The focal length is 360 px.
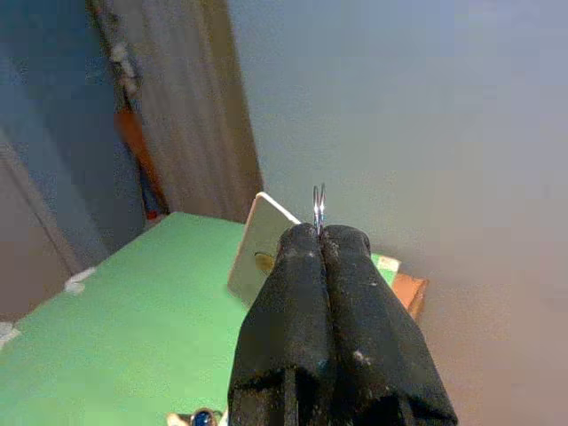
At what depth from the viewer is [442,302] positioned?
1.720 feet

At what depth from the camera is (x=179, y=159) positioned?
0.914m

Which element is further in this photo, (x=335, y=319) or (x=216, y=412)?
(x=216, y=412)

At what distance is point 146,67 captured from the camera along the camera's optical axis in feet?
2.688

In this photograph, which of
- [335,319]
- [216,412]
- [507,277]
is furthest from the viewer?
[507,277]

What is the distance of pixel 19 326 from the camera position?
0.504 meters

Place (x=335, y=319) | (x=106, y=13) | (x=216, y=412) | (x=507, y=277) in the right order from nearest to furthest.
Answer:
(x=335, y=319), (x=216, y=412), (x=507, y=277), (x=106, y=13)

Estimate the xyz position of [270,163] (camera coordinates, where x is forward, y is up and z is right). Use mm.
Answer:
(570, 77, -28)

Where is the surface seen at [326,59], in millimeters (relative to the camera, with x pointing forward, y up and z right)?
(434, 185, 45)

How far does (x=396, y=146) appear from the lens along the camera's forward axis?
0.445 m

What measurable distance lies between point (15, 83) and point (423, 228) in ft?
3.372

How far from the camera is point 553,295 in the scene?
433 millimetres

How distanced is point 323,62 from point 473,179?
0.224 metres

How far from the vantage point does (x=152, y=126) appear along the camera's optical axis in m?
0.906

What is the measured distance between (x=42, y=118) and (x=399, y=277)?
1.006 m

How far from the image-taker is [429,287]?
523 mm

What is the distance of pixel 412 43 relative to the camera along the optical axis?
0.375 m

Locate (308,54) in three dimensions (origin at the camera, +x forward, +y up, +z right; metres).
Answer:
(0.442, 0.194, 0.025)

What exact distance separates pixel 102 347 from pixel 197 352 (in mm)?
130

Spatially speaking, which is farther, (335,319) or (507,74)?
(507,74)

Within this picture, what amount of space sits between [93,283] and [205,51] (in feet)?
1.561

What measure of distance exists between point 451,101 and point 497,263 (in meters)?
0.211
